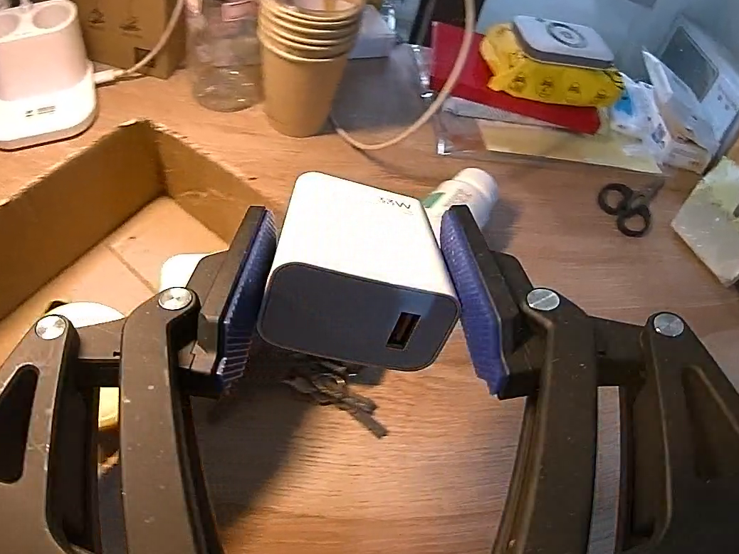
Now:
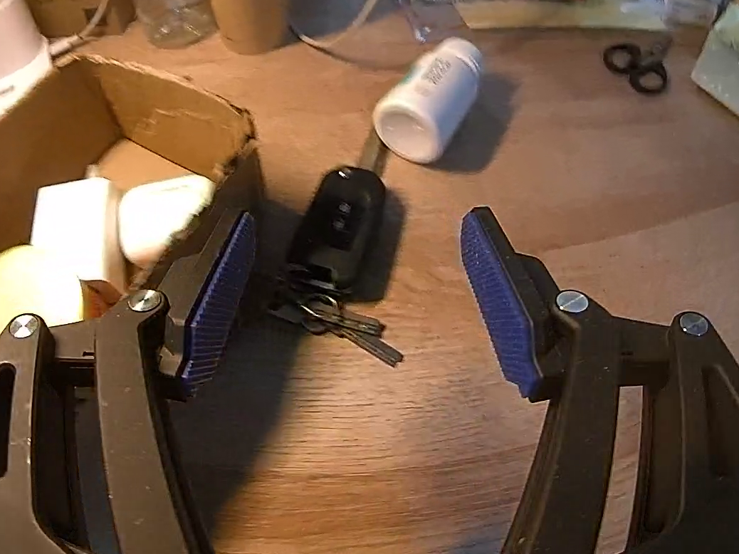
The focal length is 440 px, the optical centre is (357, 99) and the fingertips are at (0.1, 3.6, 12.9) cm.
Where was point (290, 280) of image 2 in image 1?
[307, 360]
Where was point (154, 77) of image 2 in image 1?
[214, 164]
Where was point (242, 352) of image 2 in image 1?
[258, 410]
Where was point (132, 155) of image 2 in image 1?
[172, 214]
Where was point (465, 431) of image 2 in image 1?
[427, 496]
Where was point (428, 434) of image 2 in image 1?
[398, 494]
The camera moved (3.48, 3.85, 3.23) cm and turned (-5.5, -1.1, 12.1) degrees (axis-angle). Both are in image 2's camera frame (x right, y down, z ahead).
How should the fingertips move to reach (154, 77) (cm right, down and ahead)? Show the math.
In image 1: (214, 164)
Lens distortion: too large to triangulate
Estimated depth ≈ 19.6 cm
Right of the camera ≈ -9.8 cm
Down from the camera ≈ -1.0 cm
From the fingertips = (right, down, depth) − fingertips = (-9.8, -1.0, 19.6) − (0.1, 3.6, 12.9) = (-9.9, -4.6, 6.7) cm
Would the fingertips close on that exact spot? no
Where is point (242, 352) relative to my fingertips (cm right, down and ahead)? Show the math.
In image 1: (258, 410)
Lens distortion: too large to triangulate
Estimated depth ≈ 16.5 cm
Right of the camera ≈ -5.0 cm
Down from the camera ≈ 11.1 cm
From the fingertips = (right, down, depth) − fingertips = (-5.0, 11.1, 16.5) − (0.1, 3.6, 12.9) = (-5.1, 7.5, 3.6) cm
Would the fingertips close on that exact spot? no
